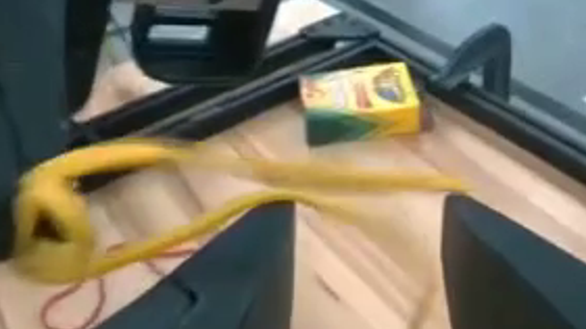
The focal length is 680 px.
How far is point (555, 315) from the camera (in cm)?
6.7
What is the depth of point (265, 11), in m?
0.193
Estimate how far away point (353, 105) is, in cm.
56.5
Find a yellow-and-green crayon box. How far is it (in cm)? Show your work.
Position in the image: (361, 100)
Edge pixels: (305, 110), (418, 95)
Apparent span = √((418 - 305)² + (110 - 95)²) = 114 px
Real span ≈ 9.6 cm
Distance = focal length × real span / apparent span = 680 × 9.6 / 114 = 57.3 cm
